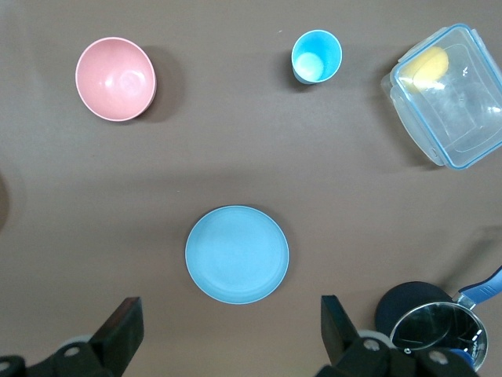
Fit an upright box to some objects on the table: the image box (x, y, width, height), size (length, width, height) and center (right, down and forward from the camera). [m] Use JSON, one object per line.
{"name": "blue cup", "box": [292, 30, 50, 55], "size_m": [0.073, 0.071, 0.058], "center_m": [0.109, -0.220, 0.513]}
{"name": "pink bowl", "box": [75, 37, 81, 85], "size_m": [0.134, 0.128, 0.046], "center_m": [-0.235, -0.190, 0.540]}
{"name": "blue plate", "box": [185, 206, 104, 98], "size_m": [0.196, 0.191, 0.016], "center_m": [-0.027, 0.132, 0.597]}

